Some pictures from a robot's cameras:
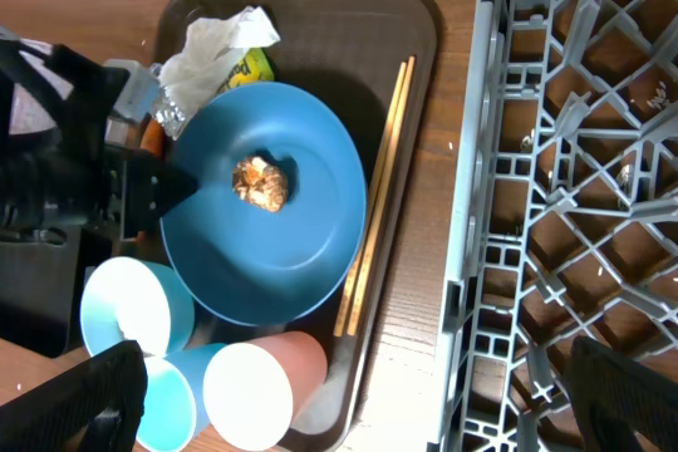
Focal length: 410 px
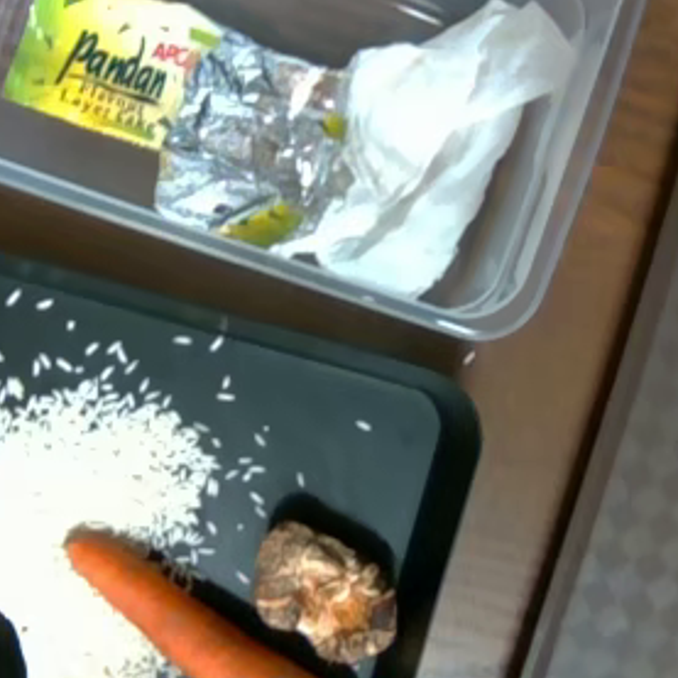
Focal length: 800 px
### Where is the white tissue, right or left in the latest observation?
right

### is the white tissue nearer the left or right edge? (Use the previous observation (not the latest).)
left

